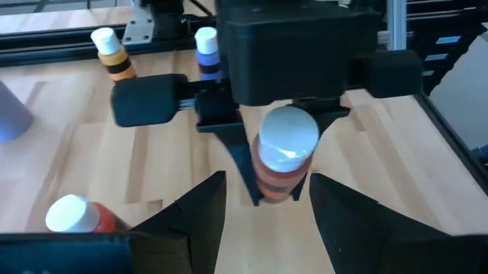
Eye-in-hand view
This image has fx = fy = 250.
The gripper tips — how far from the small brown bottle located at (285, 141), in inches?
0.8 in
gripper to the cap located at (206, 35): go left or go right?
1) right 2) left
2
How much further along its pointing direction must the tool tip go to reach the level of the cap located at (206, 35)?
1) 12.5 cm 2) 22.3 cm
2
